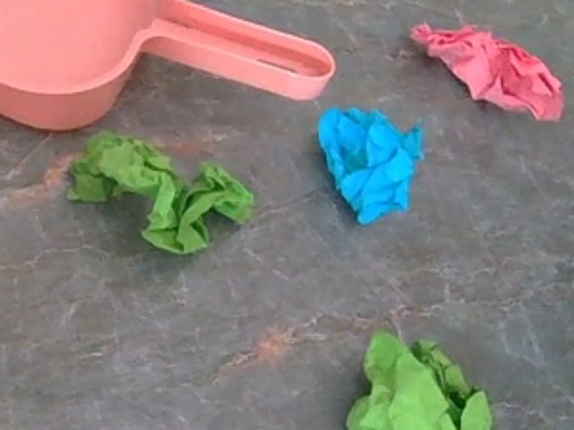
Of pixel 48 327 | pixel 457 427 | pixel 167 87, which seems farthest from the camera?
pixel 167 87

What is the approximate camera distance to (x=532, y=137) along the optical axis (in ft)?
1.46

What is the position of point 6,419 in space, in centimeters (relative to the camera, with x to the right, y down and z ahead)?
(-9.5, 6.9, 24.0)

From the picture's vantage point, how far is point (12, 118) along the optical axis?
0.31 meters

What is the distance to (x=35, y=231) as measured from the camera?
0.938 ft

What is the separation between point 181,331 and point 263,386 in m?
0.04

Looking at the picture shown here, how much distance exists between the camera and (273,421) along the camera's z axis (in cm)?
28.3

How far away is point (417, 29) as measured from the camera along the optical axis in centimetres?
43.9

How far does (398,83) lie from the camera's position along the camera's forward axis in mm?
426

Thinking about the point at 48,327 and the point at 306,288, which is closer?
the point at 48,327

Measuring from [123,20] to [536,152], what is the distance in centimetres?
23.0

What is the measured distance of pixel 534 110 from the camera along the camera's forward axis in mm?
425

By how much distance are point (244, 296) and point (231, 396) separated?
45 mm

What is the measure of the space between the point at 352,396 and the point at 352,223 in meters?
0.09

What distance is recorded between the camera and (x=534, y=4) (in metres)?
0.53

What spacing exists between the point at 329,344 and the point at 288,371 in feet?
0.08

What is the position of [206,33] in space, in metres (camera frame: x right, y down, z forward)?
(-0.037, -0.079, 0.344)

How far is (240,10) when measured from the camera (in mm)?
409

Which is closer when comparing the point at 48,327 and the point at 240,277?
the point at 48,327

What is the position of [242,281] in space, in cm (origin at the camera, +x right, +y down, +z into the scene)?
(-1.8, 2.8, 31.3)

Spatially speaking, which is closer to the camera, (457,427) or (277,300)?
(457,427)

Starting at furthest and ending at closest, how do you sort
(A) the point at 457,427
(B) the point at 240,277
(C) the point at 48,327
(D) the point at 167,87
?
(D) the point at 167,87
(B) the point at 240,277
(A) the point at 457,427
(C) the point at 48,327

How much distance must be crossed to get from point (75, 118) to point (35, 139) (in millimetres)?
19
